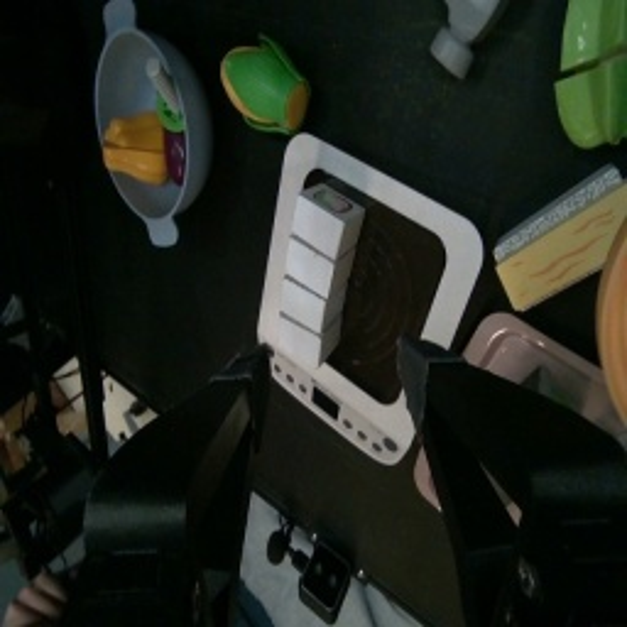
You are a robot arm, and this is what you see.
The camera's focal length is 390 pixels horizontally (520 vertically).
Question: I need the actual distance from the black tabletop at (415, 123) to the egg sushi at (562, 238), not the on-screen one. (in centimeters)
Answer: A string stretched from the black tabletop at (415, 123) to the egg sushi at (562, 238) would measure 11.2cm.

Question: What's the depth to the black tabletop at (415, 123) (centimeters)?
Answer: The black tabletop at (415, 123) sits 27.2cm from the camera.

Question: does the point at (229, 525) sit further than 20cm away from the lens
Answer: No

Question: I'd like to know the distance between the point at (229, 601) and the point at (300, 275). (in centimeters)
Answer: The estimated distance from the point at (300, 275) to the point at (229, 601) is 18.5cm.

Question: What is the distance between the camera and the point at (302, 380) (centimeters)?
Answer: In camera coordinates, the point at (302, 380) has a depth of 35.2cm.

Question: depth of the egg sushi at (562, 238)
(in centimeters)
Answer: In camera coordinates, the egg sushi at (562, 238) has a depth of 21.6cm.

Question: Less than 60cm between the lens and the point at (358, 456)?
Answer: Yes

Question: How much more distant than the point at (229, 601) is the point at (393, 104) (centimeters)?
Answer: The depth of the point at (393, 104) exceeds that of the point at (229, 601) by 17.7cm.

